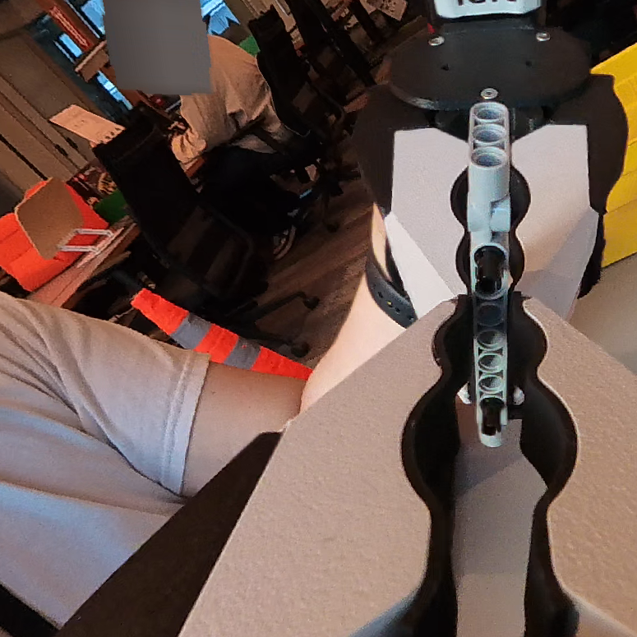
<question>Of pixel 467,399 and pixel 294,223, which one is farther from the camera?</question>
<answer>pixel 294,223</answer>
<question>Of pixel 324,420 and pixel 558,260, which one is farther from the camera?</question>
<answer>pixel 558,260</answer>
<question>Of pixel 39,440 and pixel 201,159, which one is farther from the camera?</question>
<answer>pixel 201,159</answer>
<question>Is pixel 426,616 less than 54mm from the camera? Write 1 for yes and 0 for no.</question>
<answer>0</answer>
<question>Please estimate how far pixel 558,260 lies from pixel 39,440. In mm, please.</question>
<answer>381</answer>
